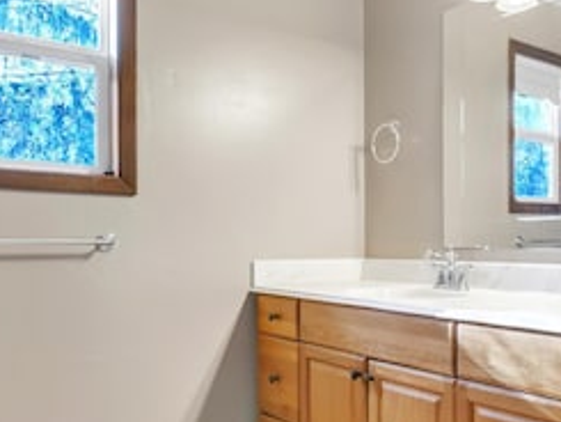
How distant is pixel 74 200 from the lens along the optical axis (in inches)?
86.6

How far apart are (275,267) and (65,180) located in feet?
2.68

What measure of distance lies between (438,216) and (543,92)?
0.61 meters

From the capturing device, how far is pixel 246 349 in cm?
250

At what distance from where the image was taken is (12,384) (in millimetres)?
2101

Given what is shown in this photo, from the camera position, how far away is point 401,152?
260 centimetres

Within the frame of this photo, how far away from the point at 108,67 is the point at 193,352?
103cm

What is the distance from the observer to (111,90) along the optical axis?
231 cm

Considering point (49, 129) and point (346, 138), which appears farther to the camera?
point (346, 138)

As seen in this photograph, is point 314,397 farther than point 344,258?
No

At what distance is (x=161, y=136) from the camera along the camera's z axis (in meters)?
2.35

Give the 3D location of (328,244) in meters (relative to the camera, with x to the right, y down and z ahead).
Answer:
(0.22, 0.14, 2.68)

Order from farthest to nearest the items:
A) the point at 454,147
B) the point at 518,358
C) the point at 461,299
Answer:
the point at 454,147, the point at 461,299, the point at 518,358

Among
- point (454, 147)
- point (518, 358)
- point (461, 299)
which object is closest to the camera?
point (518, 358)

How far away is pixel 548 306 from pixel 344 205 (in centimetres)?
116

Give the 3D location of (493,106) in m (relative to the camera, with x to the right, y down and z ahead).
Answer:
(0.76, -0.37, 2.21)

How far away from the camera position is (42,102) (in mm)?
2246

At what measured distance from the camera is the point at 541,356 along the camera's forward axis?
1.34 metres

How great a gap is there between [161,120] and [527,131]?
1.26 m

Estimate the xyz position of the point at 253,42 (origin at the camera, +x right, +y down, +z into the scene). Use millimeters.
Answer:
(-86, -643, 2555)

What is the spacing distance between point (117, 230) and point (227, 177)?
0.45 metres

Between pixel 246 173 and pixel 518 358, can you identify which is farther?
pixel 246 173

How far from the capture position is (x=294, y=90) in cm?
263
